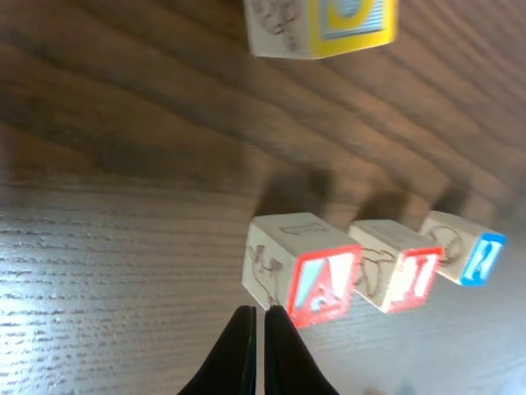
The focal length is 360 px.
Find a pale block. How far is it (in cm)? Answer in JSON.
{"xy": [402, 256], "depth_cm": 14.3}
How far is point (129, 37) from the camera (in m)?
0.09
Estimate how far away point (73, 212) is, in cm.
10.2
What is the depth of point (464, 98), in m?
0.18
